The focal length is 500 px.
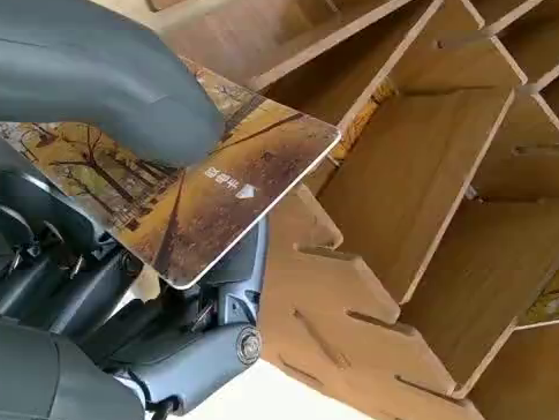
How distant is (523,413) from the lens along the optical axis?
165 millimetres

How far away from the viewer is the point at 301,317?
0.187 metres

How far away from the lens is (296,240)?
0.508 feet

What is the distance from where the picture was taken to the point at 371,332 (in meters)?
0.153

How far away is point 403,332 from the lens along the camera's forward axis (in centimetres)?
14.2

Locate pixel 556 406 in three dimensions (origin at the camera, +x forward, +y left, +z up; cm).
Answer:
(16.2, -8.4, -6.1)

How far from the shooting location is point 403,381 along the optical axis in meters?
0.159

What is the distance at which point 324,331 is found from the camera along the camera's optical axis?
0.178m

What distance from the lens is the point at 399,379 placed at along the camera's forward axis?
0.523 feet

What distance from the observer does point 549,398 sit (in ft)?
0.543
